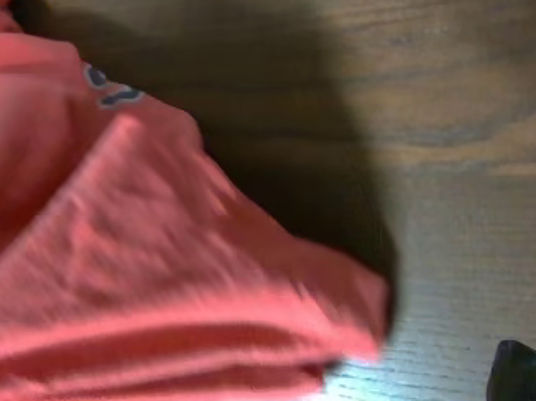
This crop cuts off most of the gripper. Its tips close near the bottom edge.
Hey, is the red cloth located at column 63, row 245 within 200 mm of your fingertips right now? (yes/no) Yes
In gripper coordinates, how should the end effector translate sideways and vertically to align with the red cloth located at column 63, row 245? 72 mm left; 43 mm down
